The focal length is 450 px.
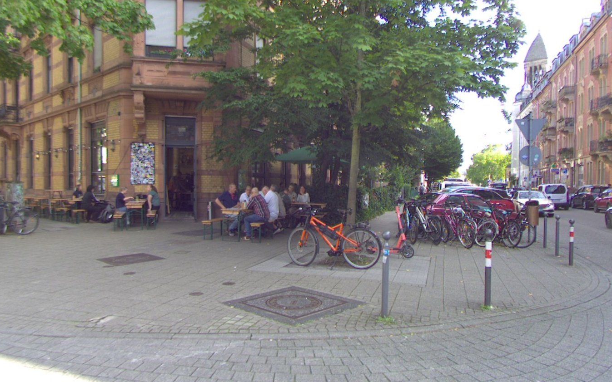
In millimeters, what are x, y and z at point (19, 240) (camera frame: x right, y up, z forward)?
(-7283, -1200, 11155)

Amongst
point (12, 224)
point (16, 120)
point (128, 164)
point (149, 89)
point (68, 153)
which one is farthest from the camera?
point (16, 120)

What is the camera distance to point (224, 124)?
16166mm

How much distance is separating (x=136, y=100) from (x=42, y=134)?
32.6ft

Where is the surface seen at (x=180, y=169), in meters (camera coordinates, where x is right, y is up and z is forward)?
(-6.28, 1.01, 22.13)

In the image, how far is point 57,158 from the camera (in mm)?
19761

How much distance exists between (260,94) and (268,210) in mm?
2847

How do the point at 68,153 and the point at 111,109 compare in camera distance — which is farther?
the point at 68,153

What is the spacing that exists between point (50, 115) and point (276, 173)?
35.1 ft

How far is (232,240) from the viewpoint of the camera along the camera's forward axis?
10978 millimetres

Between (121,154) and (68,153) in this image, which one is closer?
(121,154)

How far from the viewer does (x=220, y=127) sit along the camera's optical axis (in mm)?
13671

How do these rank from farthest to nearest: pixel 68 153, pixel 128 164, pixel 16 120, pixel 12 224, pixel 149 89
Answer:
pixel 16 120 > pixel 68 153 > pixel 128 164 > pixel 149 89 > pixel 12 224

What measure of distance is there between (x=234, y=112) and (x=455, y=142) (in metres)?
62.6

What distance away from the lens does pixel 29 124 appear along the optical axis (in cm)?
2238

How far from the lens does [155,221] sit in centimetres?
1519

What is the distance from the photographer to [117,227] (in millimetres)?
13883

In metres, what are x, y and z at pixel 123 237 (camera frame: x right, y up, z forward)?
(-4.77, -1.16, 11.60)

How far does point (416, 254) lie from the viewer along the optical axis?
32.1 feet

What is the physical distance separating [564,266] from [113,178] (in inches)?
548

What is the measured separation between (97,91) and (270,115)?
26.6ft

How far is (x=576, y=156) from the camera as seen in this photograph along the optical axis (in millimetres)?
50609

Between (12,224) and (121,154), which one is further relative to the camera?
(121,154)
